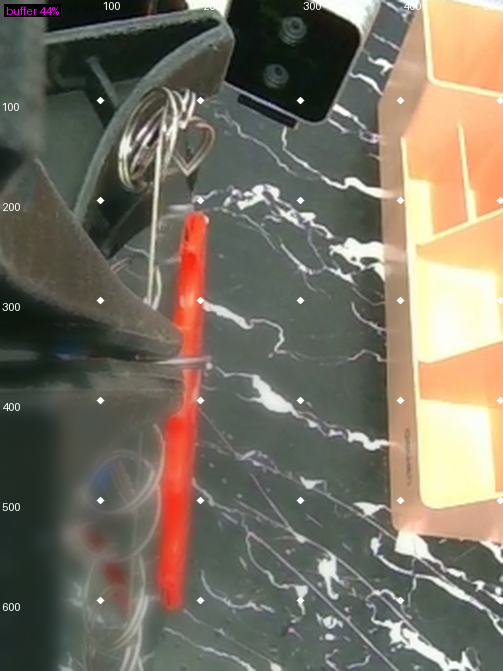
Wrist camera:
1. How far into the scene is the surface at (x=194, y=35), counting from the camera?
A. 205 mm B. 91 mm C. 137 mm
A
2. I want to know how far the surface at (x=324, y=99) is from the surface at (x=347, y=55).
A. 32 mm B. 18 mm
B
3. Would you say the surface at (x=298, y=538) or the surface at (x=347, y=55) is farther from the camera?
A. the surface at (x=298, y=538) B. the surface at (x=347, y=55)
A
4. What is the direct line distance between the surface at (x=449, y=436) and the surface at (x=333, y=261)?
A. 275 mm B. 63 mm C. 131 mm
C
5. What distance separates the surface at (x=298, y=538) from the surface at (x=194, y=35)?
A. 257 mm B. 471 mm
A
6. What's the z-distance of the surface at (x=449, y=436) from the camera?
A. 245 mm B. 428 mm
B
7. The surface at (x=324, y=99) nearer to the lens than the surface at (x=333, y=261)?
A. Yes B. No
A
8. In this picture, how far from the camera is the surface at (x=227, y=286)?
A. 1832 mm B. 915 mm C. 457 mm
C
